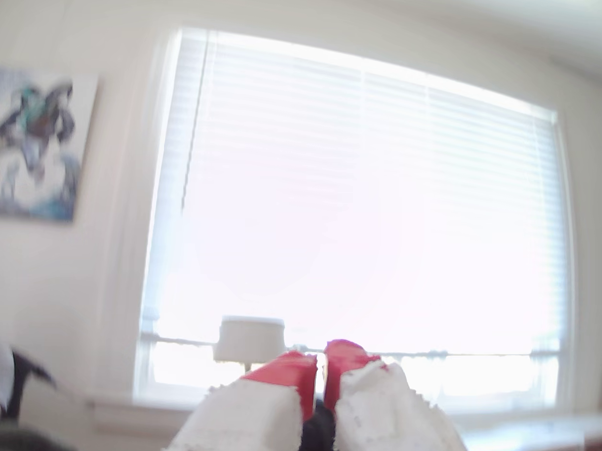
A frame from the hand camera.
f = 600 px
**Question:** Camera-to-point x=301, y=41 range?
A) 1.03 meters B) 1.93 meters
**Answer:** B) 1.93 meters

**Question:** What's the depth of point x=312, y=143 in this frame?
A) 2.80 meters B) 1.87 meters C) 4.20 meters
**Answer:** B) 1.87 meters

**Question:** Please tell me the depth of point x=372, y=158 as seen from the camera.
A) 0.74 meters B) 1.19 meters C) 1.92 meters
**Answer:** C) 1.92 meters

